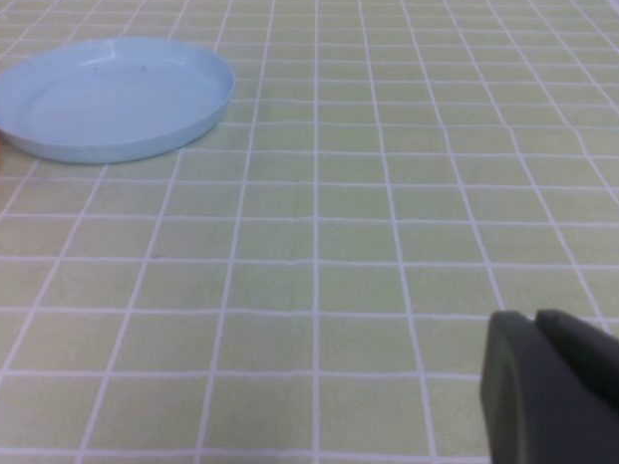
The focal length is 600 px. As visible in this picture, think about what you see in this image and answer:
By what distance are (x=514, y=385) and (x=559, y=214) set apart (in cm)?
29.7

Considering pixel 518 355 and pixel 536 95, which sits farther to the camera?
pixel 536 95

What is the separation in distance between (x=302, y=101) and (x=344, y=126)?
0.162 ft

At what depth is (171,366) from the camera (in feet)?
0.879

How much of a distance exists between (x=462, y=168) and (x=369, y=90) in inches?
4.82

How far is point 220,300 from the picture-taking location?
0.301 m

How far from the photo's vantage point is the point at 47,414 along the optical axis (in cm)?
24.6

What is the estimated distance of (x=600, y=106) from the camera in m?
0.480

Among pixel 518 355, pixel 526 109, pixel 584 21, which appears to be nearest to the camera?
pixel 518 355

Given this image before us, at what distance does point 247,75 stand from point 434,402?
33.1cm

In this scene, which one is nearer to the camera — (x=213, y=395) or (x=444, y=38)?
(x=213, y=395)

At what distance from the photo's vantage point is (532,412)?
3.14 inches

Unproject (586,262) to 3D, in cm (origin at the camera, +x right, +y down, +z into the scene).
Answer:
(15.3, 1.7, 33.6)

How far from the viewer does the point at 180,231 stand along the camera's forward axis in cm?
34.1

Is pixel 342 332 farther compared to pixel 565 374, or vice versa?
pixel 342 332

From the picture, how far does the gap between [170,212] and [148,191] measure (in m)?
0.027

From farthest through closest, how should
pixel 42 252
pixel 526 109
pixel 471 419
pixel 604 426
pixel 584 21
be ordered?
pixel 584 21, pixel 526 109, pixel 42 252, pixel 471 419, pixel 604 426

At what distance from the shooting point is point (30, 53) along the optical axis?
514mm

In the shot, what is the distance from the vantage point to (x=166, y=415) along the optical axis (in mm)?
249

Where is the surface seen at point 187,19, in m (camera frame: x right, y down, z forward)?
(-0.118, -0.207, 0.587)

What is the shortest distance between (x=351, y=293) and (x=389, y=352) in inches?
1.61

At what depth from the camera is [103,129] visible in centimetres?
42.0

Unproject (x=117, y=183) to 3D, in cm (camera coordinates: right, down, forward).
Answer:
(-12.0, -3.0, 37.4)
